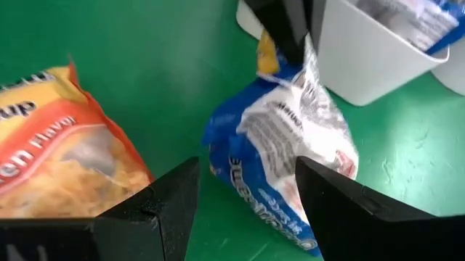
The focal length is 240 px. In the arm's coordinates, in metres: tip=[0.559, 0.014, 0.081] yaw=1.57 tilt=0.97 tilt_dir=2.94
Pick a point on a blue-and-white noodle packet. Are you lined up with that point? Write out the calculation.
Blue-and-white noodle packet: at (290, 138)
Going straight down, the gripper lands at: (249, 175)
Gap right in the image: about 0.013 m
Gap up in the image: about 0.011 m
Image right, in the arm's axes = (cos(yaw), sin(yaw)) = (cos(1.57), sin(1.57)) = (0.001, 1.000)
Image up, in the arm's axes = (-sin(yaw), cos(yaw)) = (-1.000, 0.001)
Move = gap right * image right + gap up * image up = 0.013 * (0.001, 1.000) + 0.011 * (-1.000, 0.001) = (-0.011, 0.013) m
New position = tip + move = (0.559, 0.014) + (-0.011, 0.013) = (0.548, 0.027) m
Length of the move = sqrt((-0.011)^2 + 0.013^2) = 0.017 m
Lined up (within 0.02 m)? 0.017 < 0.02, so yes
